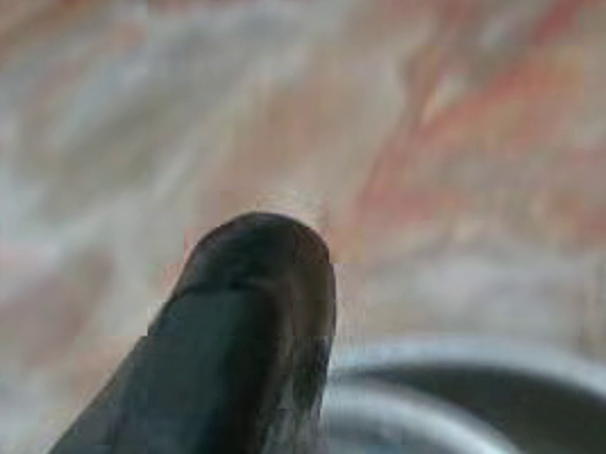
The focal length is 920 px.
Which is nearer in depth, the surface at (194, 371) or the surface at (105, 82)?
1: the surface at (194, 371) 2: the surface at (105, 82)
1
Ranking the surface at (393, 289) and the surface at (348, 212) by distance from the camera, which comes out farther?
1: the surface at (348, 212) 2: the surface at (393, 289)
1
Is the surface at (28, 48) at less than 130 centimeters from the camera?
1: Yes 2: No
1
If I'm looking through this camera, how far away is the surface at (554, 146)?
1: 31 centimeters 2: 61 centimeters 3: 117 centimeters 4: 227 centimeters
1
